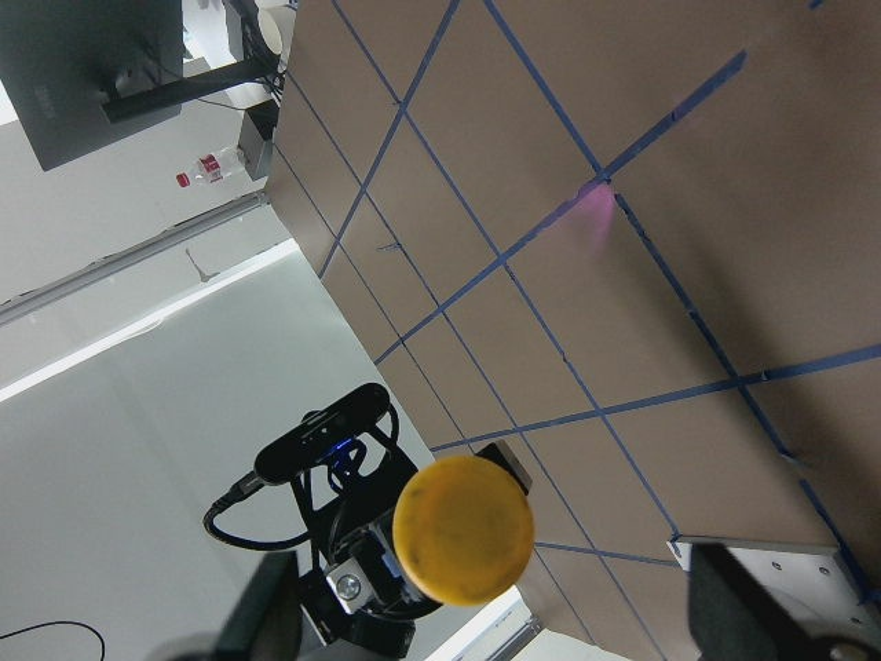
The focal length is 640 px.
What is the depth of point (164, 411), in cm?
227.2
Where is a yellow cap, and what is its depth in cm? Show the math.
Pixel: (463, 533)
Edge pixels: (431, 466), (495, 595)
Span in pixels = sqrt((495 - 431)^2 + (595 - 466)^2) = 144 px
Actual span: about 4.3 cm
Depth = focal length * actual span / span in pixels = 640 * 4.3 / 144 = 19.1 cm
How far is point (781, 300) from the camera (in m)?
0.54
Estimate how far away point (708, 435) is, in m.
0.70
